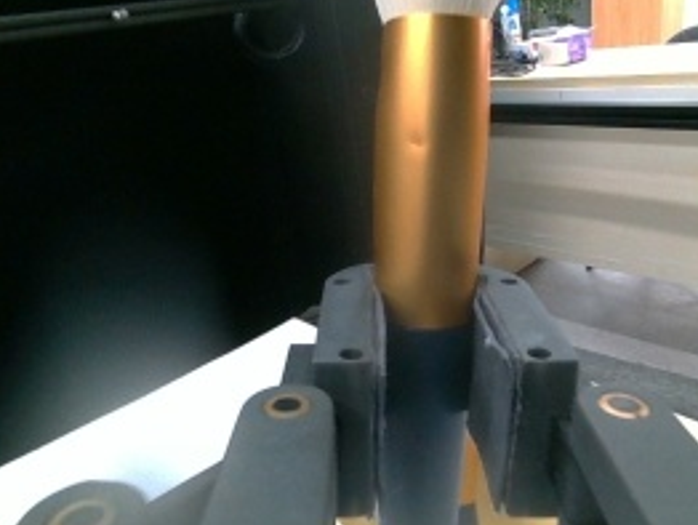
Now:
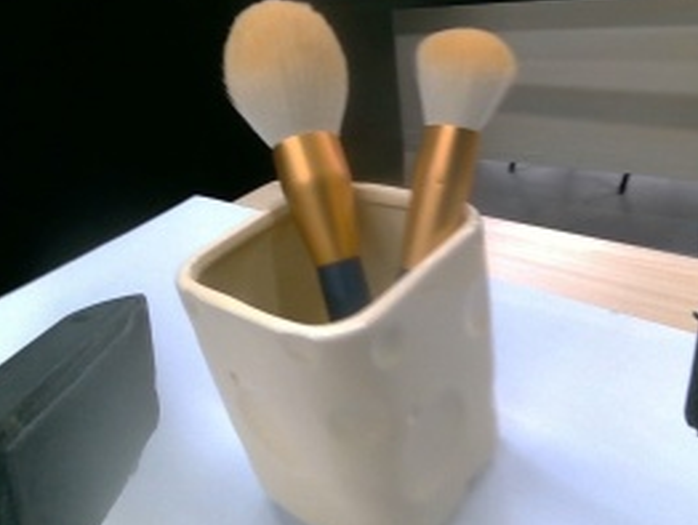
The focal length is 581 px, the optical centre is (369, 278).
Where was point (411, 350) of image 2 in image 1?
out of view
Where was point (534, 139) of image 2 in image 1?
[615, 247]
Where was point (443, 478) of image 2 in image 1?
out of view
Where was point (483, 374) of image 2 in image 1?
out of view
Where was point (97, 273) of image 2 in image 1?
[204, 395]
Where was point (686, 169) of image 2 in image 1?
out of view
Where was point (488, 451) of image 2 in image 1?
out of view
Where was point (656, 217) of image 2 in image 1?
out of view
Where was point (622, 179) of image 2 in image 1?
out of view
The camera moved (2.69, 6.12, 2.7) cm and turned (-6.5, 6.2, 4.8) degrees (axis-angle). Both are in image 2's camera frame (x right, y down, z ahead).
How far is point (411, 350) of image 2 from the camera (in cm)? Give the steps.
Match in image 1: out of view, so can't triangulate
Estimated depth ~ 16.0 cm
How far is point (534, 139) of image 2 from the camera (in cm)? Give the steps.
Match in image 1: (615, 247)
Lens distortion: small
With the camera's turn undone = (615, 247) rotated by (6.5, -6.2, -4.8) degrees = (541, 165)
Disparity in y = 165 - 139 = 26 px
Pixels from centre = 165 - 278 = -113 px
Depth = (focal length * move down - pixels from centre * move ahead) / disparity = (581 * 6.12 - (-113) * 2.7) / 26 = (3555.72 - (-305.1)) / 26 = 3860.82 / 26 = 148.5 cm
